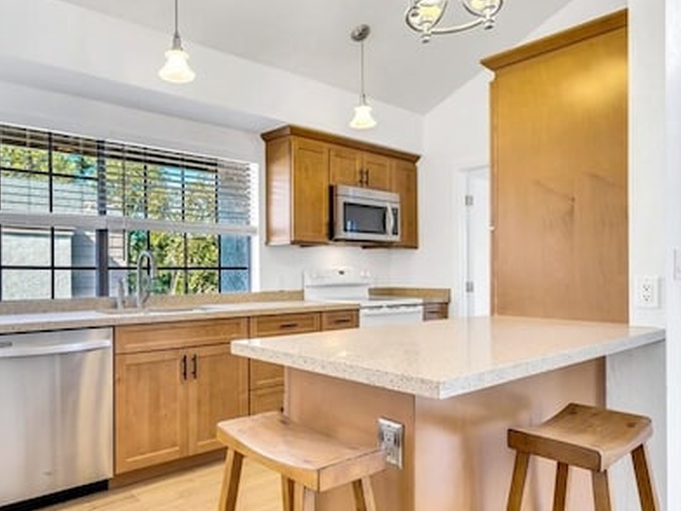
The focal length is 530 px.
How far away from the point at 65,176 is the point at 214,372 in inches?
60.0

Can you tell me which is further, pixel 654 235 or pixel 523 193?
pixel 523 193

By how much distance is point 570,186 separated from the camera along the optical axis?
7.99ft

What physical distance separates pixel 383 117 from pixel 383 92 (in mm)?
220

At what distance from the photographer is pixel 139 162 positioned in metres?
3.44

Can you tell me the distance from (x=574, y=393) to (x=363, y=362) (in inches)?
47.4

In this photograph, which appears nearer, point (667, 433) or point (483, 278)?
point (667, 433)

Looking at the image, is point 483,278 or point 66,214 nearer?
point 66,214

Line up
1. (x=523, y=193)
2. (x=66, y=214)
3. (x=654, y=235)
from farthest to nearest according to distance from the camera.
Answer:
(x=66, y=214)
(x=523, y=193)
(x=654, y=235)

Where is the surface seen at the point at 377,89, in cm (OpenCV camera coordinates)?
(29, -138, 453)

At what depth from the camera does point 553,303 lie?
2.48 m

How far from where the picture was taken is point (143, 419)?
8.92 feet

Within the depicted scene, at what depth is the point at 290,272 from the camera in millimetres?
4342

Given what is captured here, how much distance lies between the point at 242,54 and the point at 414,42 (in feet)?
4.47

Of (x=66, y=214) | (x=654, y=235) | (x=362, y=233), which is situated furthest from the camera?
(x=362, y=233)

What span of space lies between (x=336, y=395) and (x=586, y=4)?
3889mm

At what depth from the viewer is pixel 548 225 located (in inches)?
98.2

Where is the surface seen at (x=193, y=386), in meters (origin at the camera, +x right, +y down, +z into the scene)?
(-0.86, 0.76, 2.96)

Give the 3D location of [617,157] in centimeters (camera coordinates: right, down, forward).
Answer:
(111, -40, 232)

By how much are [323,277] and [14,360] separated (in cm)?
260

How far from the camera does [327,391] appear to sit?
159 centimetres

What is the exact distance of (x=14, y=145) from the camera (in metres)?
2.90

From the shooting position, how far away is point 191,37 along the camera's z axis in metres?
3.25
